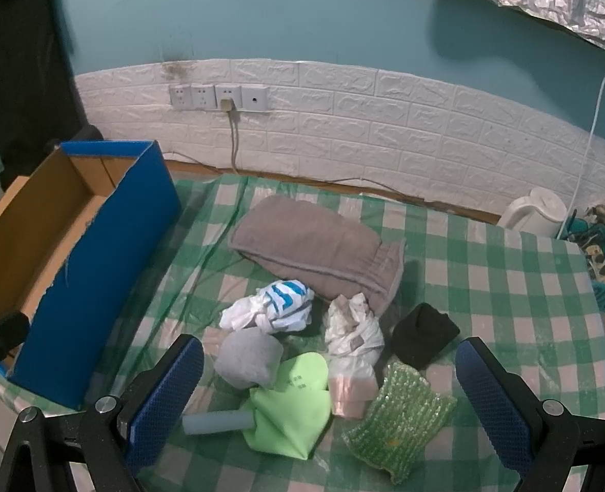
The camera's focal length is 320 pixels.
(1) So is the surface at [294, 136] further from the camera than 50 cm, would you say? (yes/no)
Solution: Yes
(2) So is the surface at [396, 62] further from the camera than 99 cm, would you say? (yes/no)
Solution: No
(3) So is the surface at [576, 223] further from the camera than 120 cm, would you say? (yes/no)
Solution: No
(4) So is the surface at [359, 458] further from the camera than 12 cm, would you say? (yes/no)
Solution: Yes
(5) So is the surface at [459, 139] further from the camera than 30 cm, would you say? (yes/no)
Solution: Yes
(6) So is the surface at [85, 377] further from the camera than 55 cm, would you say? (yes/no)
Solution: No
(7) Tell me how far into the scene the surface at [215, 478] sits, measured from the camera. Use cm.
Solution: 21.2 cm
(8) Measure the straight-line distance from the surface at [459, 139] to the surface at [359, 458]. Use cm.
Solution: 77.2 cm
